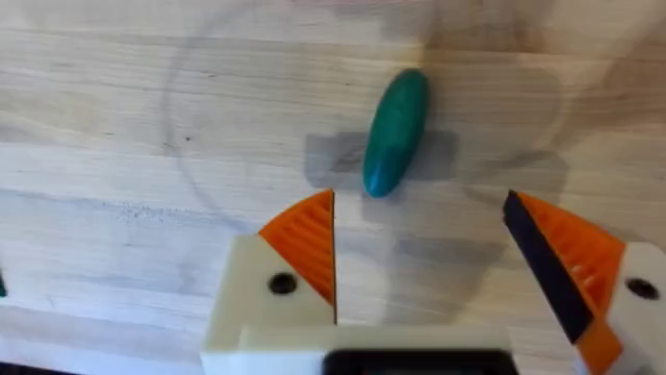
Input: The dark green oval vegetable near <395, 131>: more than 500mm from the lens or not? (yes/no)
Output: No
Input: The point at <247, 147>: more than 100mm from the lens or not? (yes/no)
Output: Yes
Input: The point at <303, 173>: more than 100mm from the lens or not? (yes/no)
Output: Yes
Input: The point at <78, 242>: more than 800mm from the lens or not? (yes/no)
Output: No
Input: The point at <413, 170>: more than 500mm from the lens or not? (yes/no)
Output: No
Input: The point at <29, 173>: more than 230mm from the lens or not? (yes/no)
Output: Yes
